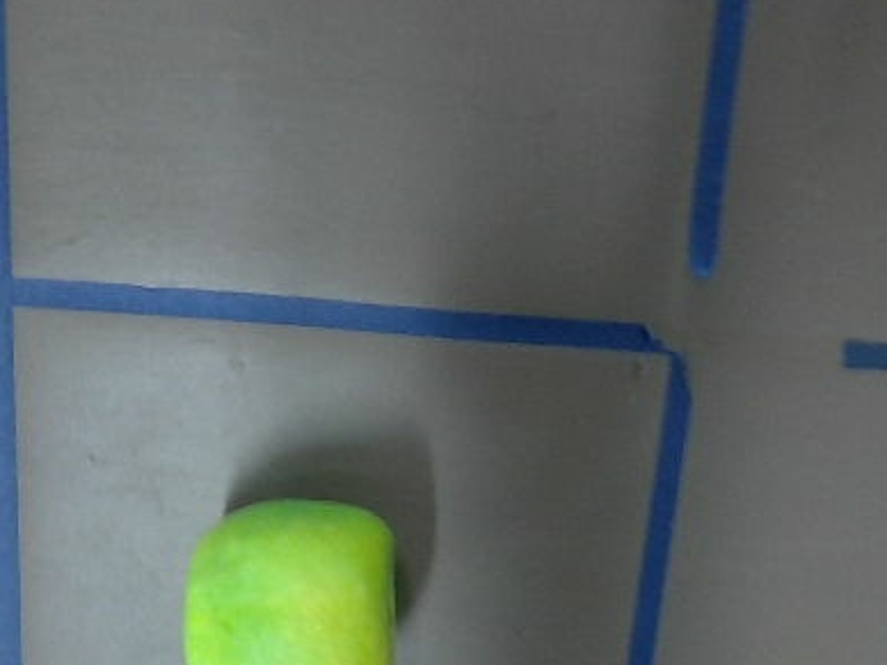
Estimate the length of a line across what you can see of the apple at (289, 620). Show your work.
Real size ≈ 6.4 cm
Opposite edges: (186, 620), (392, 620)
Size in the image = 392 - 186 = 206 px
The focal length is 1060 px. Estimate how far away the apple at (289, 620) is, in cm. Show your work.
Depth = focal length * real size / size in the image = 1060 * 6.4 / 206 = 32.9 cm
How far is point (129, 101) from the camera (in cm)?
34.9
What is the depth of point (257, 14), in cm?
34.2
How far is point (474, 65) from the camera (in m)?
0.347
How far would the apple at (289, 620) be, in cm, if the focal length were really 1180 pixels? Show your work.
Depth = focal length * real size / size in the image = 1180 * 6.4 / 206 = 36.7 cm
